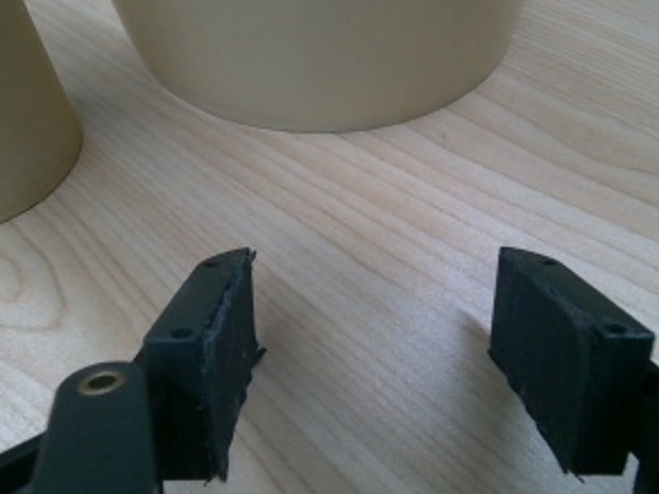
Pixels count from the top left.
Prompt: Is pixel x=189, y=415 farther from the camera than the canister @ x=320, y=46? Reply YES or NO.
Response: NO

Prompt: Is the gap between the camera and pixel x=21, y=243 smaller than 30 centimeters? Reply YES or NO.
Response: YES

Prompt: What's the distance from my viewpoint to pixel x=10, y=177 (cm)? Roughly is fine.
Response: 12

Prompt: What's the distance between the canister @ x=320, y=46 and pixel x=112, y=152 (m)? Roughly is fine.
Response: 0.07

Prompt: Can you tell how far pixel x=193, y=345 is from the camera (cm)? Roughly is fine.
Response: 6

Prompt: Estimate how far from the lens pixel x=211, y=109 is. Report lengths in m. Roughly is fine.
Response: 0.15

